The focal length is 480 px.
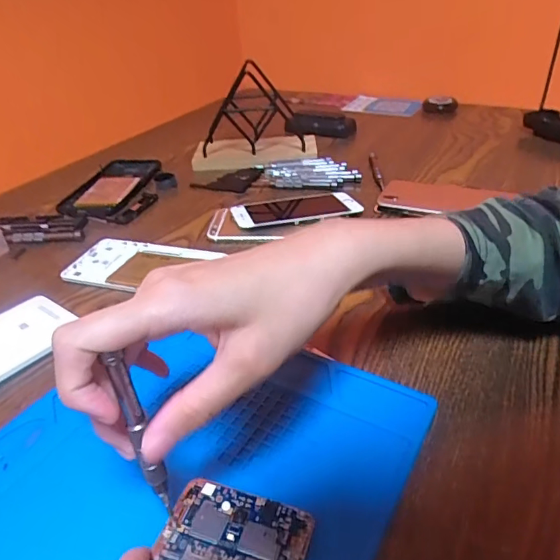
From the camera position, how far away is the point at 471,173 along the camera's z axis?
595 mm

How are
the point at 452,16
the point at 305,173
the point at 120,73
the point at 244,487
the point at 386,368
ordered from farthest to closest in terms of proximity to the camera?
the point at 120,73, the point at 305,173, the point at 452,16, the point at 386,368, the point at 244,487

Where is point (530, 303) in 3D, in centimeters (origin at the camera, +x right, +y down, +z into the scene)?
(16.1, 1.5, 30.5)

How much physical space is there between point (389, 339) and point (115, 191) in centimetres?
40.3

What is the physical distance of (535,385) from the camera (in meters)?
0.306

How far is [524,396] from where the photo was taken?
0.300 meters

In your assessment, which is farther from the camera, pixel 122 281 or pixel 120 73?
pixel 120 73

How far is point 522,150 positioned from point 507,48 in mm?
137

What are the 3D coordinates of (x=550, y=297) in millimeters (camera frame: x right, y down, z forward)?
(171, 11, 302)

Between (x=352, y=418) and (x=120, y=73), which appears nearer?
(x=352, y=418)

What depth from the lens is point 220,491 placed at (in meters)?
0.249

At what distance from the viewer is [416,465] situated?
10.39 inches

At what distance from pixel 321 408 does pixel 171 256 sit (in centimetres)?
23.0

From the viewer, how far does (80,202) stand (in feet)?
1.889

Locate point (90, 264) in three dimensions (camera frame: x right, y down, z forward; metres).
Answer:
(-0.183, -0.014, 0.459)

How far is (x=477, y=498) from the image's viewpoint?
248 mm

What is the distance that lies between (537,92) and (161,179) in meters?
0.630

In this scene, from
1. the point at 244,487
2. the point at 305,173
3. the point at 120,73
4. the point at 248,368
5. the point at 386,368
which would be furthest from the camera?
the point at 120,73

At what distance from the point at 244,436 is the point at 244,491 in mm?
38

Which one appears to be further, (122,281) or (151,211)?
(151,211)

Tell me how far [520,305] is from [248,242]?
261mm

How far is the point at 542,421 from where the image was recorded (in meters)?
0.283

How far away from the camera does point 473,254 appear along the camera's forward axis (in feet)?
0.882
